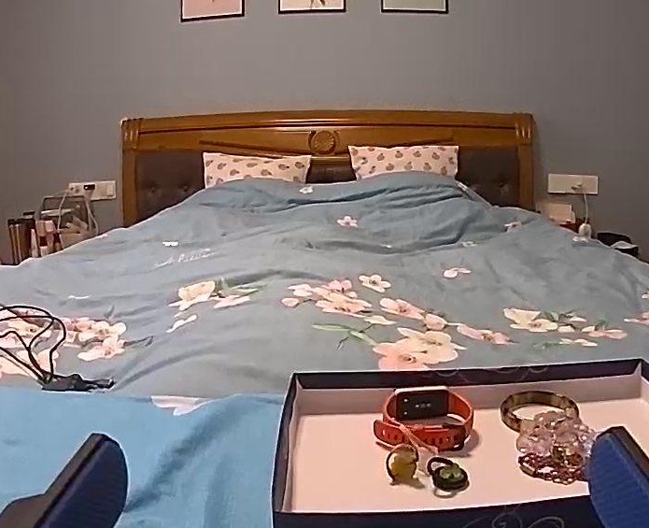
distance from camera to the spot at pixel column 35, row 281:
1.19 m
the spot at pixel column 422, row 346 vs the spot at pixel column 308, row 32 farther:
the spot at pixel column 308, row 32
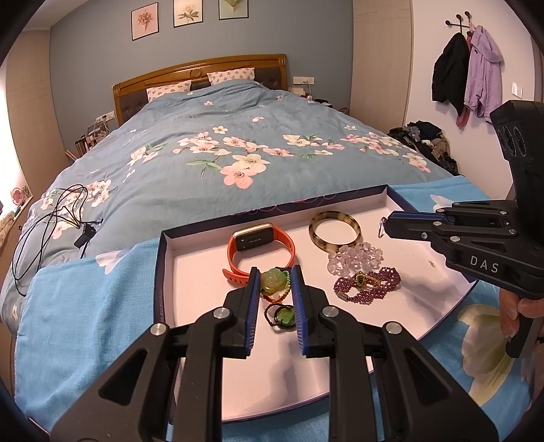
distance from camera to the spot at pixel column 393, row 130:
1.46 m
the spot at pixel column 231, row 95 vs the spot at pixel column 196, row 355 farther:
the spot at pixel column 231, row 95
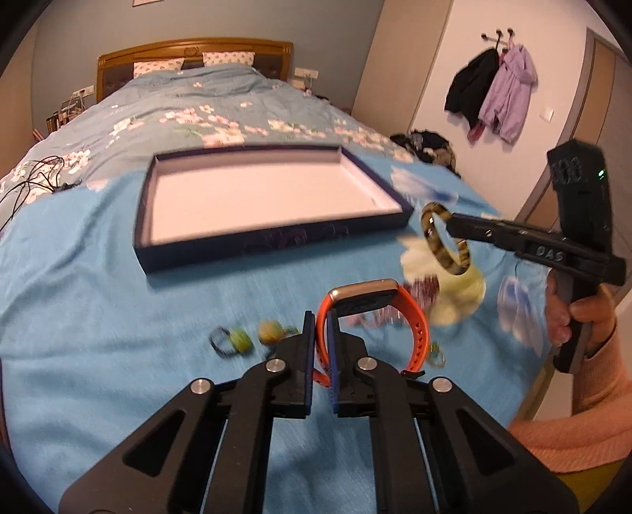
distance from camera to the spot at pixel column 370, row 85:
2.09 m
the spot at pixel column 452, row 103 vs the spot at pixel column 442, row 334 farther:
the spot at pixel column 452, row 103
